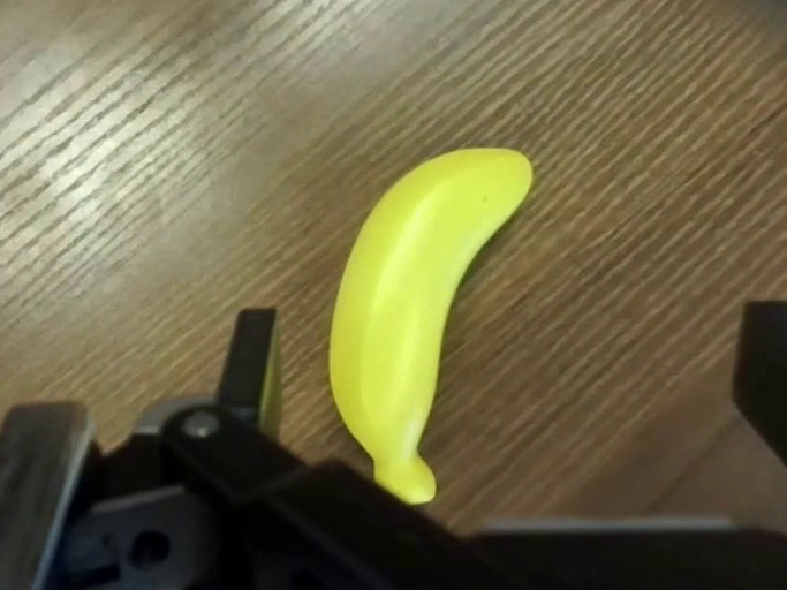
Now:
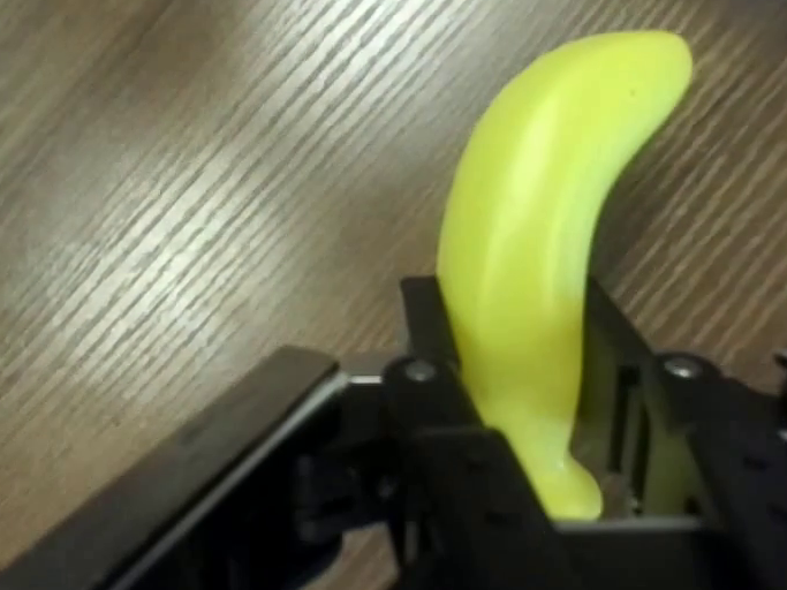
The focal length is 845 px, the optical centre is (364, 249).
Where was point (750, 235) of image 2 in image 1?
[781, 230]
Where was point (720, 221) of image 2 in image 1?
[759, 215]
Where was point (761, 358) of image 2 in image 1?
hidden
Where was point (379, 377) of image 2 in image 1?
on the gripper
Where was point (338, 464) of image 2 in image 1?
on the gripper
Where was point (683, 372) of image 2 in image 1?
on the gripper
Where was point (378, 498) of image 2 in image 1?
on the gripper
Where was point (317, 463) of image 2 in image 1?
on the gripper
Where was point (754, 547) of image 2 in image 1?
on the gripper
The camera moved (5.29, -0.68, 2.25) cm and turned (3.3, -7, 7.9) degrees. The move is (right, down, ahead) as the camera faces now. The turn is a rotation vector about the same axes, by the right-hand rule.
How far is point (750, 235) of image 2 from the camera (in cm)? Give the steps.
In image 1: (781, 230)
Lens distortion: small
Without the rotation = (781, 230) rotated by (-3.3, 7, -7.9) degrees = (913, 210)
Shift in x = 913 - 750 = 163 px
Pixels from centre = 913 - 364 = 549 px
Depth = (focal length * move right - pixels from centre * move ahead) / shift = (845 * 5.29 - 549 * 2.25) / 163 = (4470.05 - 1235.25) / 163 = 3234.8 / 163 = 19.8 cm
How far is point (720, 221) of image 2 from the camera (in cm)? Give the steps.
In image 1: (759, 215)
Lens distortion: small
Without the rotation = (759, 215) rotated by (-3.3, 7, -7.9) degrees = (886, 198)
Shift in x = 886 - 720 = 166 px
Pixels from centre = 886 - 364 = 522 px
Depth = (focal length * move right - pixels from centre * move ahead) / shift = (845 * 5.29 - 522 * 2.25) / 166 = (4470.05 - 1174.5) / 166 = 3295.55 / 166 = 19.9 cm
